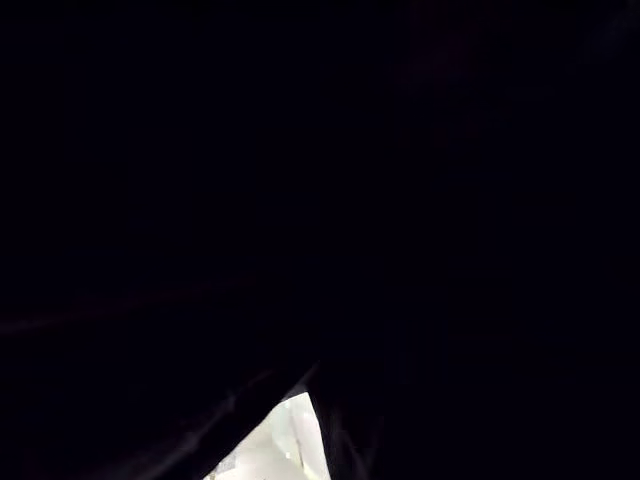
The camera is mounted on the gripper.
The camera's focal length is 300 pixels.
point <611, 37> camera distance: 107 millimeters
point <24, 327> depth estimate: 47 millimeters
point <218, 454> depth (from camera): 63 millimeters
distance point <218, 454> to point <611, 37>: 181 millimeters
